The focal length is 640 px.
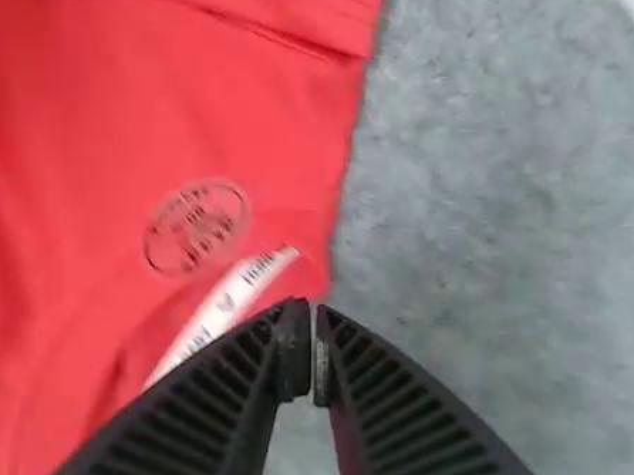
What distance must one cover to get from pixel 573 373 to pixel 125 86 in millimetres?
190

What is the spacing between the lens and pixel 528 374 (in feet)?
0.778

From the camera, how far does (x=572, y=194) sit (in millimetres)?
250

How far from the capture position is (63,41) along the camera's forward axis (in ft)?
0.637

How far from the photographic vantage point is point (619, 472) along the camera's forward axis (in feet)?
0.805

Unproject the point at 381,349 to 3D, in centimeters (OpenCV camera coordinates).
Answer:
(1.2, 2.0, 11.5)

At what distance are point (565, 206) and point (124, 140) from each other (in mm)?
165

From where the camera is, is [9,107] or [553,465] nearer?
[9,107]

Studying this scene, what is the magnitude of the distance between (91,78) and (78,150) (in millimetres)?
22

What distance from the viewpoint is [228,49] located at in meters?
0.206

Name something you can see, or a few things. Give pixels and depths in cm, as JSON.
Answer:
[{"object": "red shirt", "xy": [98, 84], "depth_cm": 19.5}]

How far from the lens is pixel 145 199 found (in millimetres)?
195

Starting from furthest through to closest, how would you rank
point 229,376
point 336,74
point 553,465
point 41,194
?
point 553,465, point 336,74, point 41,194, point 229,376

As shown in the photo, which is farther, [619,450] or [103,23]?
[619,450]

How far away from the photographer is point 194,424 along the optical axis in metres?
0.096

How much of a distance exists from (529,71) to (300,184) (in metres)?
0.110

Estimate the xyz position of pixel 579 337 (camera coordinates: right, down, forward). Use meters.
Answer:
(0.102, 0.039, 0.245)

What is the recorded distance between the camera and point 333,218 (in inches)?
8.43
